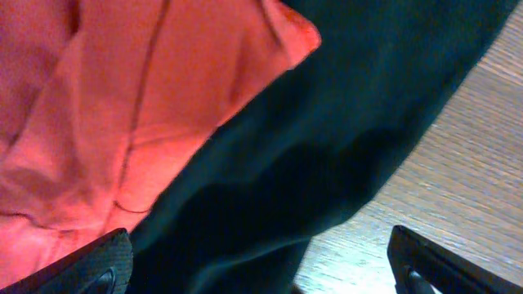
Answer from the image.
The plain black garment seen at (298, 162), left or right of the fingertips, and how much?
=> 1.9 centimeters right.
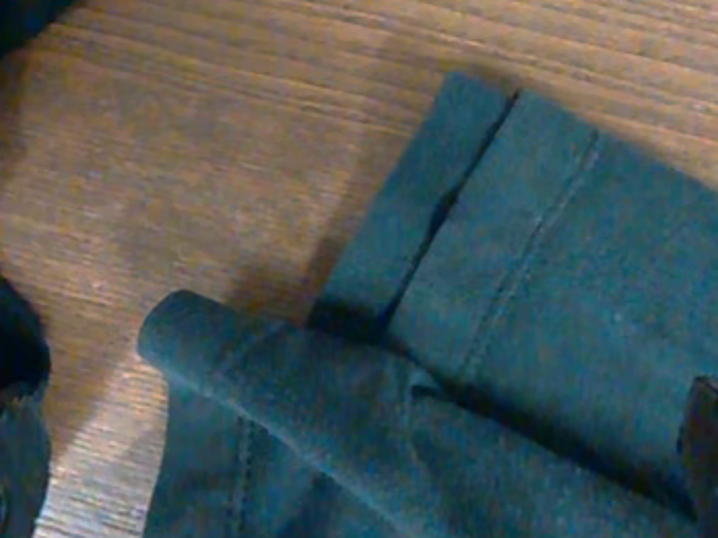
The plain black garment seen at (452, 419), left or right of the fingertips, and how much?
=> 2.0 centimeters right.
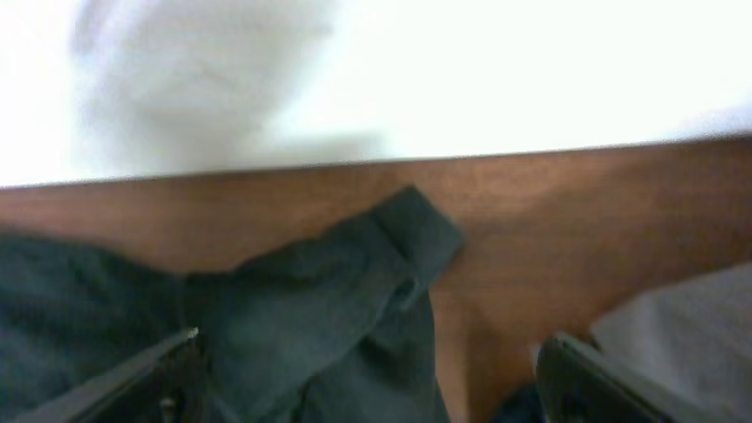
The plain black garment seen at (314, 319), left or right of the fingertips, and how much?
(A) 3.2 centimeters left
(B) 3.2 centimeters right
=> A
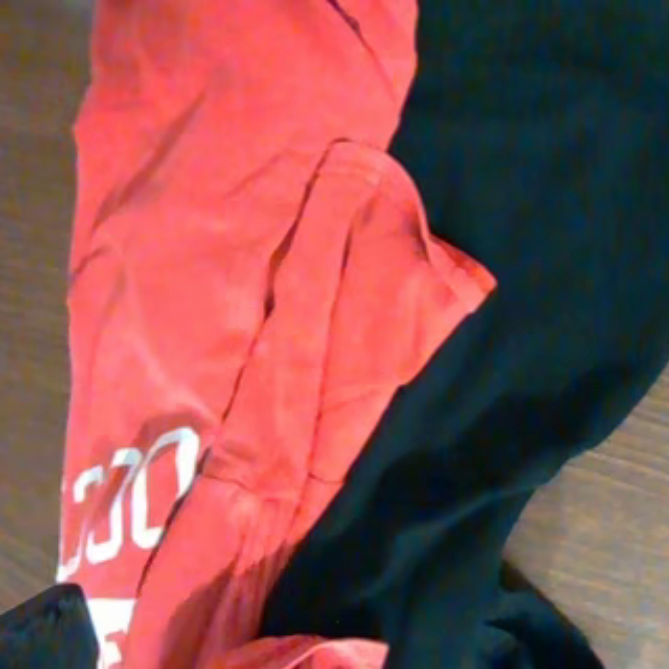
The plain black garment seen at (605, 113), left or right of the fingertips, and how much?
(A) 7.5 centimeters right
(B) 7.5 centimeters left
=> A
